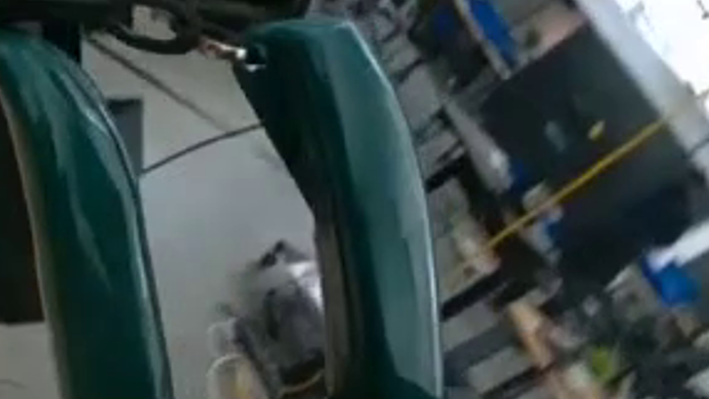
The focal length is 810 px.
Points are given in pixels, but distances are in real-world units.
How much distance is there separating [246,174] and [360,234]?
3.686 m

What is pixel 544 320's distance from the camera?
285.3cm

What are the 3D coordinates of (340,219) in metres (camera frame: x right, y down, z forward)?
(-0.002, 0.002, 0.088)

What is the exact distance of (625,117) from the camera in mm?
2625

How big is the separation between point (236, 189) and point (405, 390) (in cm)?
351.3

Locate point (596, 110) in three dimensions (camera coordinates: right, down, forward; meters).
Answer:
(0.783, -0.283, 2.732)

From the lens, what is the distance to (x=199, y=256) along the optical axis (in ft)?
9.564

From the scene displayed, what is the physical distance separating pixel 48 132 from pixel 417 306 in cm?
4.7

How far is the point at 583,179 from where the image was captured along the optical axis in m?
2.606

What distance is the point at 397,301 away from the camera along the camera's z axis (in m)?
0.089

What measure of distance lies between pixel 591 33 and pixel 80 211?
3032mm

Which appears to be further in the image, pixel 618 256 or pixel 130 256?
pixel 618 256

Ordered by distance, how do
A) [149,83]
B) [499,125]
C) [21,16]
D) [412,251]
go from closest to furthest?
[412,251]
[21,16]
[499,125]
[149,83]

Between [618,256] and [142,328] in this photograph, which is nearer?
[142,328]

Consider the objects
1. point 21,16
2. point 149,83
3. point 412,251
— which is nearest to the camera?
point 412,251

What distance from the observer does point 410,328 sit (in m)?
0.090

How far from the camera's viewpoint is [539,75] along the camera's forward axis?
3000 millimetres

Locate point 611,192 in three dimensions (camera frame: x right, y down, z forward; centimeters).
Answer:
(79.8, -1.6, 259.1)

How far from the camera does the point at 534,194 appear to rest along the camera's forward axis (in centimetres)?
270.3

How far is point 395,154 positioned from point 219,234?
3.121 metres

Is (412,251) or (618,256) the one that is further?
(618,256)

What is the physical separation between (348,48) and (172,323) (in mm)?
2515

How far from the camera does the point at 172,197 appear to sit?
3.016m
